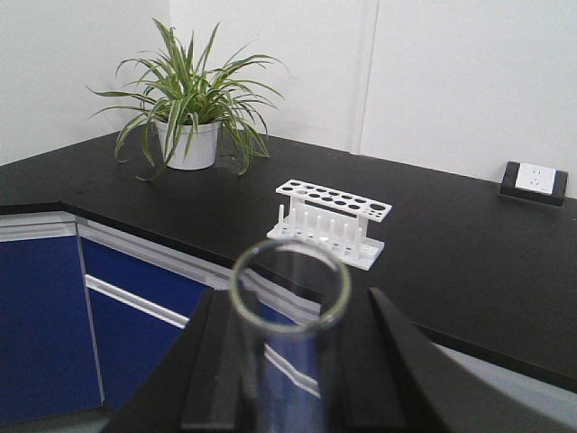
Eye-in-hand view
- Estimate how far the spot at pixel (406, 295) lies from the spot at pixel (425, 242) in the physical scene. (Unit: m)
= 0.20
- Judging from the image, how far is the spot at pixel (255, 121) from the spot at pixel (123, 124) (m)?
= 0.44
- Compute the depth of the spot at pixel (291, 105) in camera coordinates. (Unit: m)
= 1.47
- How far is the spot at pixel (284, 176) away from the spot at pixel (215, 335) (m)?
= 1.11
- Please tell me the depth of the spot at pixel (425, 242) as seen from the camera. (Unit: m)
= 0.92
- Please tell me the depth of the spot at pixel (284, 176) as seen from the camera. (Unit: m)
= 1.21
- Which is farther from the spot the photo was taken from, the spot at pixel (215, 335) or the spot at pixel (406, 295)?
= spot at pixel (406, 295)
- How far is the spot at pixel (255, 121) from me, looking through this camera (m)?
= 1.56
